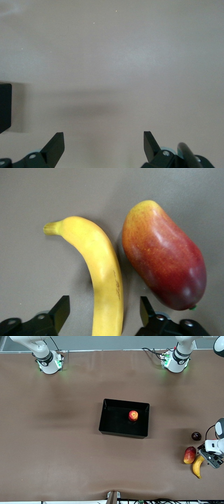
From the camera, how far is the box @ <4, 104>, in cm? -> 60.2
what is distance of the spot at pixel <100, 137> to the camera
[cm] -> 66.2
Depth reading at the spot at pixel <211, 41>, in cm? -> 59.8
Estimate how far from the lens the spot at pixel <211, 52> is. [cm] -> 60.3
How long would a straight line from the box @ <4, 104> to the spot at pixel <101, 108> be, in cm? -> 43.7
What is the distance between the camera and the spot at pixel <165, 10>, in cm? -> 59.3
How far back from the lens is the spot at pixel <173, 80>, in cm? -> 62.1
